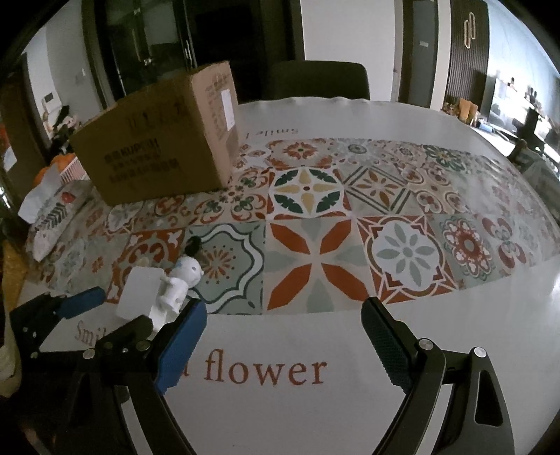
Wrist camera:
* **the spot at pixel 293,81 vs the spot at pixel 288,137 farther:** The spot at pixel 293,81
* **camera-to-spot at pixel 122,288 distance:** 18.1 cm
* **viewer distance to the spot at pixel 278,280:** 17.8 cm
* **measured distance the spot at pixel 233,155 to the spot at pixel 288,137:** 11.2 cm
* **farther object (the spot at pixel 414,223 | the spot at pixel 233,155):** The spot at pixel 233,155
